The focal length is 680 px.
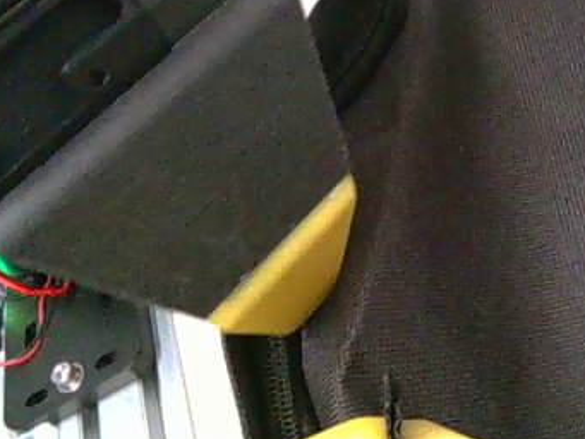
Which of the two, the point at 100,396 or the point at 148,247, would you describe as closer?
the point at 148,247

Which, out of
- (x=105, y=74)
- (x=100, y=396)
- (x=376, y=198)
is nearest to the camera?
(x=105, y=74)

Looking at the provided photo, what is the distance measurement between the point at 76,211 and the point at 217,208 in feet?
0.073

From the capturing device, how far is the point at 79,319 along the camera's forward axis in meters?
0.326

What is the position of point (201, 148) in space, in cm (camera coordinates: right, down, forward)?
(-1.4, -1.1, 10.8)

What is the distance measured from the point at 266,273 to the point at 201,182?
2.2 cm

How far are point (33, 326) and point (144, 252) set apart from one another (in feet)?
0.842

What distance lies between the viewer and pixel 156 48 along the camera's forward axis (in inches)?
4.13

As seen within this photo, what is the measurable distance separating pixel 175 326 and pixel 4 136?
0.214 m

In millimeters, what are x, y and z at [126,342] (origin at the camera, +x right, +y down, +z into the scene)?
(-71, 53, 304)

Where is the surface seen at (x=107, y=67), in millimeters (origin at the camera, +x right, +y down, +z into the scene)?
(-26, -22, 102)

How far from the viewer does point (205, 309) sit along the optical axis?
0.118 metres

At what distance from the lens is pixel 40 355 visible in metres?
0.324

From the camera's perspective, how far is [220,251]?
115mm

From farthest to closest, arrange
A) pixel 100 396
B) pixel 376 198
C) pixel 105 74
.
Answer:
1. pixel 100 396
2. pixel 376 198
3. pixel 105 74

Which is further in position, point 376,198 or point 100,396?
point 100,396

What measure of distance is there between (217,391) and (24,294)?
0.425 feet

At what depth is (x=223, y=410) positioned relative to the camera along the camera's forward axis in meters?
0.269

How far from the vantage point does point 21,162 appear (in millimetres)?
103

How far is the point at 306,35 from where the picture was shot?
11.1 centimetres

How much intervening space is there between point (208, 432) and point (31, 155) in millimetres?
187

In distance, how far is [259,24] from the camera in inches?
4.19
